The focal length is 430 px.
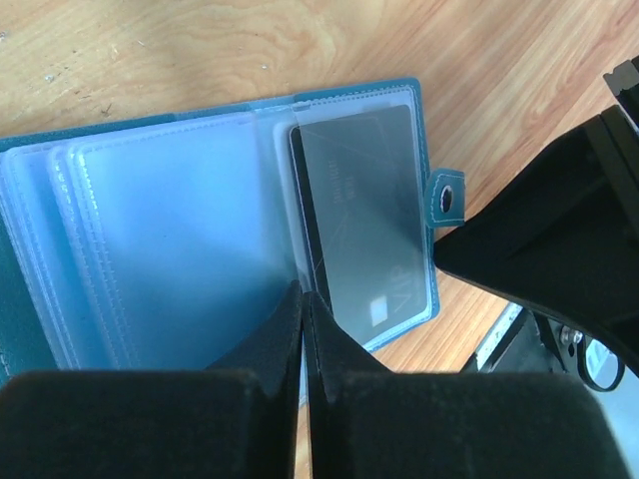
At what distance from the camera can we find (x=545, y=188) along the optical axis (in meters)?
0.154

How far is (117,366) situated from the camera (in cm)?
11.4

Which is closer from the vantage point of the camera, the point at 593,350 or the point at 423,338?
the point at 423,338

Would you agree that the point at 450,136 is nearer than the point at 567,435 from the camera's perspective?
No

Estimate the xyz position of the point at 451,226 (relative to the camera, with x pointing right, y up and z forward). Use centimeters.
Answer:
(5.7, 0.6, 18.8)

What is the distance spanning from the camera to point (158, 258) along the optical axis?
0.117 metres

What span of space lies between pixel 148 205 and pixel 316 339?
0.058 m

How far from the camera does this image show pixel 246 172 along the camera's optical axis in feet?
0.430

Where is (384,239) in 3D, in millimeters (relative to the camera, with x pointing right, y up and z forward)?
(25, 0, 167)

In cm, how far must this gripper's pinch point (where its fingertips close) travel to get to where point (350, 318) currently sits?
2.2

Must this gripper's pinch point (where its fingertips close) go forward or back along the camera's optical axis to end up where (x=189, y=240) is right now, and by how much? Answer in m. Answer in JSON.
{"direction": "back", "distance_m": 0.027}

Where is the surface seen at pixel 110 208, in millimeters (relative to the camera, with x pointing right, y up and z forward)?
(-54, 8, 109)

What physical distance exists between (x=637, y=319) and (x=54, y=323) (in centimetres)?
15.1

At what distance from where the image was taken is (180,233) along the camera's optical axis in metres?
0.120

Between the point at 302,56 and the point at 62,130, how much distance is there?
3.05 inches

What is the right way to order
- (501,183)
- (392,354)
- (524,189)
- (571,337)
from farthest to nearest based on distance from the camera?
1. (571,337)
2. (501,183)
3. (392,354)
4. (524,189)

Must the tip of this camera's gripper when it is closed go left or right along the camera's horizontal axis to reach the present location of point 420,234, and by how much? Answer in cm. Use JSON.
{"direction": "right", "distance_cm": 4.6}

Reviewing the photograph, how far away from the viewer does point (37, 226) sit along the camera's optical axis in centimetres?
10.1

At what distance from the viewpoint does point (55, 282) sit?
10.4 cm

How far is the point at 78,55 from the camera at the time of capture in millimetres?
106

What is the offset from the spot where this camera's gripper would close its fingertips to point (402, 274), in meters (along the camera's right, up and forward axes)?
(0.038, 0.006, 0.026)

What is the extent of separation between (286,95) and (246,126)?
0.81 inches

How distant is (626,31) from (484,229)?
212 mm

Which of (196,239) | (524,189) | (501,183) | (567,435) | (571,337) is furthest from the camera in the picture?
(571,337)

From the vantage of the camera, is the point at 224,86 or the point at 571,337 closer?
the point at 224,86

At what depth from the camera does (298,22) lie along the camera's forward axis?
0.141 m
